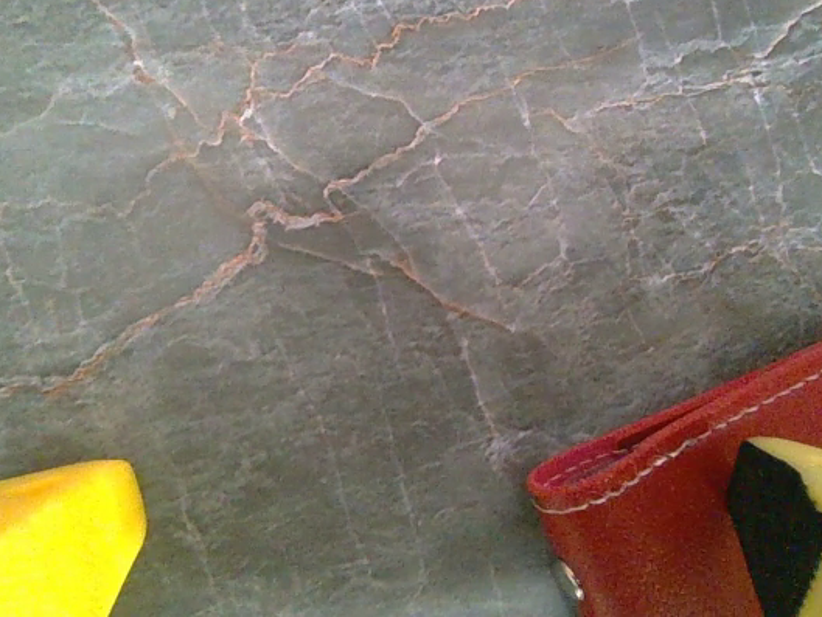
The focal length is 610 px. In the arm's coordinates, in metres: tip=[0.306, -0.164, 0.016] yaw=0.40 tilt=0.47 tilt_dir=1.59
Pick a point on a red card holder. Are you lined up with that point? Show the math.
Red card holder: at (631, 504)
Going straight down, the gripper lands at: (421, 455)
Error right in the image ≈ 0.029 m
Error up in the image ≈ -0.005 m
Image right, in the arm's axes = (cos(yaw), sin(yaw)) = (cos(0.40), sin(0.40)) = (0.921, 0.389)
Image up, in the arm's axes = (-sin(yaw), cos(yaw)) = (-0.389, 0.921)
Move = error right * image right + error up * image up = 0.029 * (0.921, 0.389) + (-0.005) * (-0.389, 0.921) = (0.029, 0.007) m
Target = tip + move = (0.306, -0.164) + (0.029, 0.007) = (0.335, -0.157) m
Distance to move = sqrt(0.029^2 + 0.007^2) = 0.030 m
Lined up (within 0.02 m)? 0.030 >= 0.02, so no
